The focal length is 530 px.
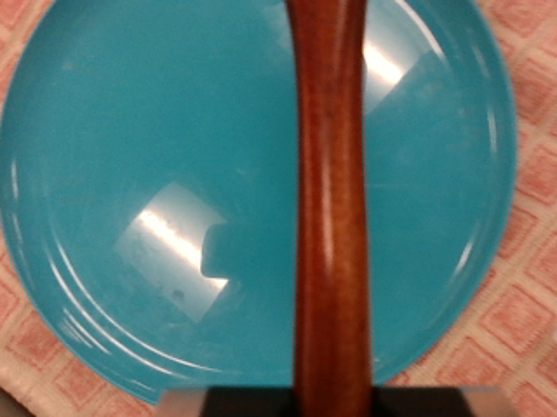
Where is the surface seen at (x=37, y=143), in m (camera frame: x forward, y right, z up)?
(0.192, -0.090, 0.023)

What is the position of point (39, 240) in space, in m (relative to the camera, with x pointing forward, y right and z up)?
(0.191, -0.088, -0.012)

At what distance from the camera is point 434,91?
0.18 metres

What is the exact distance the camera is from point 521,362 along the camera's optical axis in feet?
0.56

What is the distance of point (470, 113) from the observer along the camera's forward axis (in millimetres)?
179

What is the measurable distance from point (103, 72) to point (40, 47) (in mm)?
22

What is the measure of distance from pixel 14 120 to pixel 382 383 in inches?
6.13

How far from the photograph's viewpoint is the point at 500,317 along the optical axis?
173 mm

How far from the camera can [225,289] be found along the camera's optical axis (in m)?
0.19

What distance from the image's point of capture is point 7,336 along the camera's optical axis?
19.7 cm

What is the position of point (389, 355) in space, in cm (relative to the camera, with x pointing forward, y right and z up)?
(17.7, 3.4, -4.9)

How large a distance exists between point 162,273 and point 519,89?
0.14m

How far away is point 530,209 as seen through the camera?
0.585ft

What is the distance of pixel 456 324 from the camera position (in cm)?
17.6

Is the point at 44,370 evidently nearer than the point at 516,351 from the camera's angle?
No

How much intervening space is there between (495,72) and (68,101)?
14.8 cm

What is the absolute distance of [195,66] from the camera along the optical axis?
0.622ft

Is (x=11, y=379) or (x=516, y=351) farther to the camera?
(x=11, y=379)

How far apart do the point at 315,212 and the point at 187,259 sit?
0.372ft

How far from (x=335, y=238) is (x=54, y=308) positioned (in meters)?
0.14
